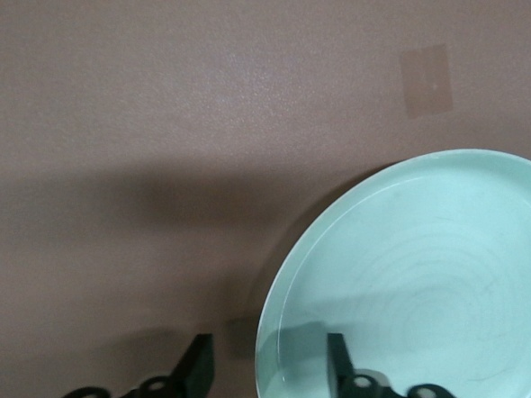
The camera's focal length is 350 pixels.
Camera view: the small round pale mint-green plate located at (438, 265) left or right of the gripper? Answer in a sentence. The small round pale mint-green plate is positioned to the gripper's right.
Along the gripper's forward direction, how far do the fingertips have left to the small round pale mint-green plate? Answer in a sentence. The forward distance from the fingertips along the gripper's pointing direction to the small round pale mint-green plate is 1.3 centimetres.
